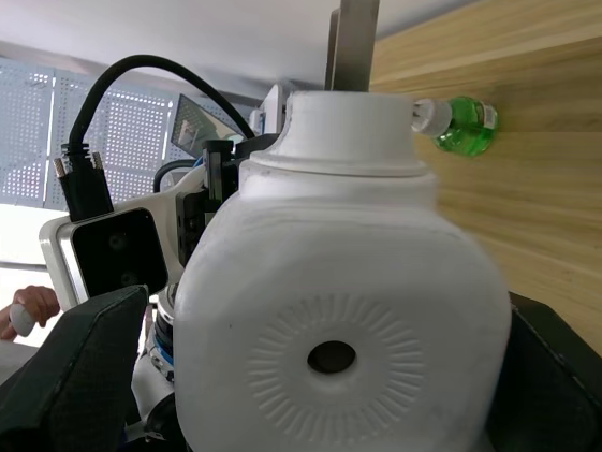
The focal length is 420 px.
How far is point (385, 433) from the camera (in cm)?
7.8
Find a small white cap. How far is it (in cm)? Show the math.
Position in the image: (431, 120)
Endpoints: (430, 135), (433, 99)
Apparent span = √((433 - 430)² + (135 - 99)²) = 36 px
Physical span ≈ 2.7 cm
Depth = focal length · physical span / apparent span = 420 · 2.7 / 36 = 31.5 cm
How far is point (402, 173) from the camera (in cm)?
7.0
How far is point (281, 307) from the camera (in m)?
0.07
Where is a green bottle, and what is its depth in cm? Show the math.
Position in the image: (459, 124)
Endpoints: (447, 150), (460, 97)
Apparent span = √((460 - 447)² + (150 - 97)²) = 55 px
Physical span ≈ 4.2 cm
Depth = focal length · physical span / apparent span = 420 · 4.2 / 55 = 32.1 cm
